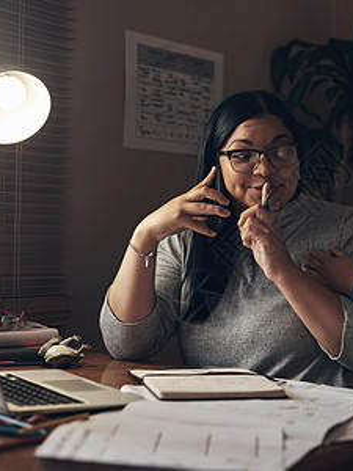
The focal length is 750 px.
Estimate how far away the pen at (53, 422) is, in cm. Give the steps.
Edge pixels: (18, 433), (88, 413)
Physical size parallel to the image plane ~ 9.7 cm
Size in pixels = sqrt((88 - 18)**2 + (433 - 413)**2) = 73 px
Distance = focal length * physical size / size in pixels = 750 * 9.7 / 73 = 99.7 cm
